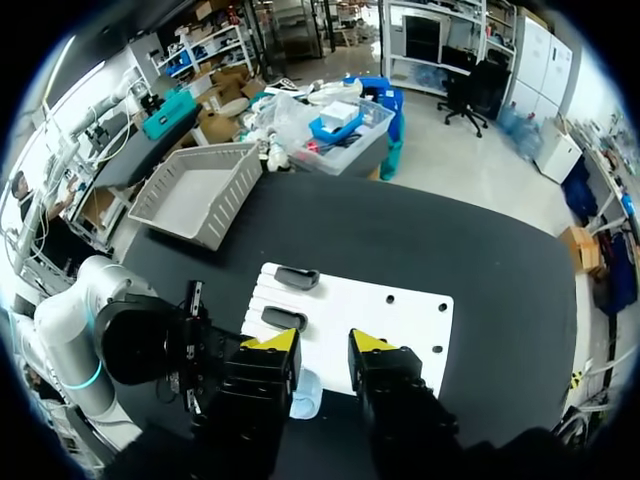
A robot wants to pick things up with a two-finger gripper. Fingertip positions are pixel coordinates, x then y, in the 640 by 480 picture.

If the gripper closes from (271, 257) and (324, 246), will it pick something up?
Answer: No

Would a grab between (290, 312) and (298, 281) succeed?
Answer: No

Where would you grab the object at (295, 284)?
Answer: [[295, 297], [303, 266]]

